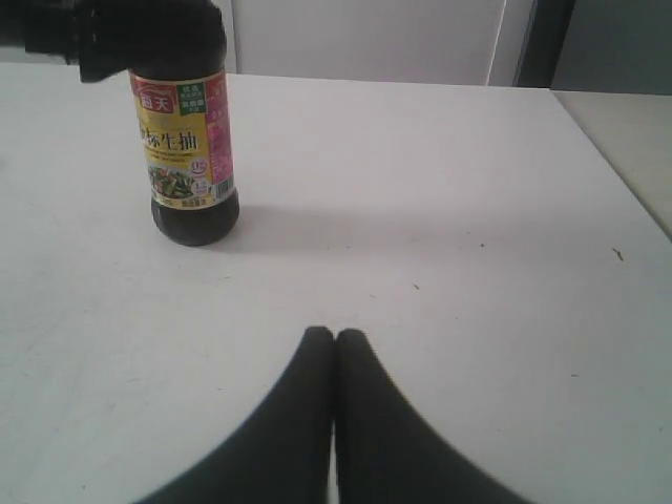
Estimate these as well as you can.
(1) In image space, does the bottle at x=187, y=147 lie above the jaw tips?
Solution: Yes.
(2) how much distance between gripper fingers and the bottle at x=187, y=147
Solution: 258 mm.
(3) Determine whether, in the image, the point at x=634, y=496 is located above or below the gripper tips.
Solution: Below.
